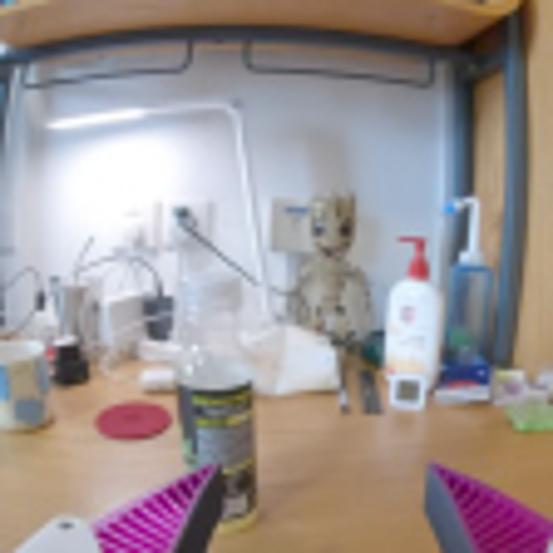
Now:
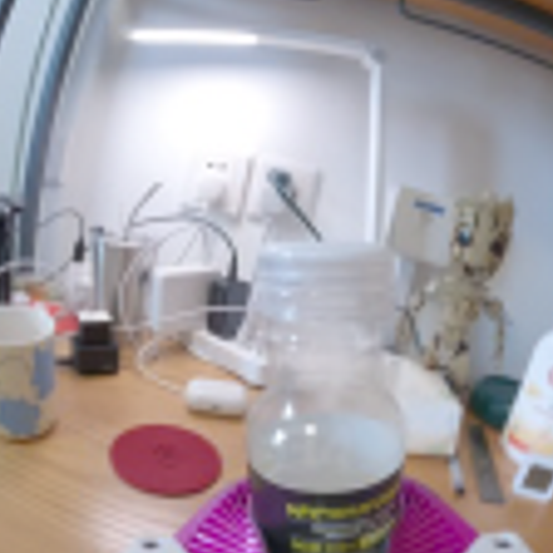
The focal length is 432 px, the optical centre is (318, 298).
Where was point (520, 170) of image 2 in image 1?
[371, 164]
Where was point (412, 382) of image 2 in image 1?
[296, 340]
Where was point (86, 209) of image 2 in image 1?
[40, 266]
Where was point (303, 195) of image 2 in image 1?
[201, 222]
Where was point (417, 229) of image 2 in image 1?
[291, 229]
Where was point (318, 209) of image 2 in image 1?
[215, 231]
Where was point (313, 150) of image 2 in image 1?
[203, 186]
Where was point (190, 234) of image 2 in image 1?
[122, 269]
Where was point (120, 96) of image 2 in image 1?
[49, 170]
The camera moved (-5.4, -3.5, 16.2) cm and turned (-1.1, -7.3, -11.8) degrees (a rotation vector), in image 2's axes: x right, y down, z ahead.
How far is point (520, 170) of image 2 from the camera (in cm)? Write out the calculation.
Same point in image 1: (371, 164)
Lens distortion: too large to triangulate
Depth by eye ≈ 54.7 cm
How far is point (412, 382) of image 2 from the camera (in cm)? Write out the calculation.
Same point in image 1: (296, 340)
Lens distortion: small
Corrected for the turn = (296, 340) rotated by (1.1, 7.3, 11.8) degrees = (343, 332)
Shift in x = 343 − 412 = -69 px
Pixels from centre = 343 − 318 = 25 px
Depth = (focal length × move right − pixels from centre × move ahead) / shift = (432 × (-5.4) − 25 × 16.2) / (-69) = (-2332.8 − 405) / (-69) = -2737.8 / (-69) = 39.7 cm
